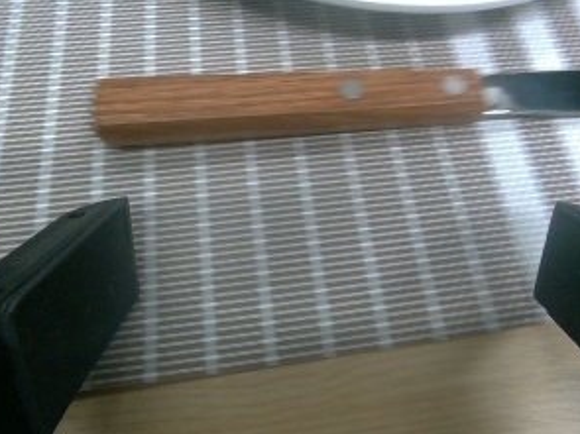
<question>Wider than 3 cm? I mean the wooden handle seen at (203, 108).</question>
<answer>no</answer>
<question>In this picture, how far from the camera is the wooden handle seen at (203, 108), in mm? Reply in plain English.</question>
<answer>In this image, the depth of the wooden handle seen at (203, 108) is roughly 102 mm.</answer>
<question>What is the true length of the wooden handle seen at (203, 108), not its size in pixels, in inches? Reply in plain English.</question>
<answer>In real life, the wooden handle seen at (203, 108) is about 4 in long.</answer>
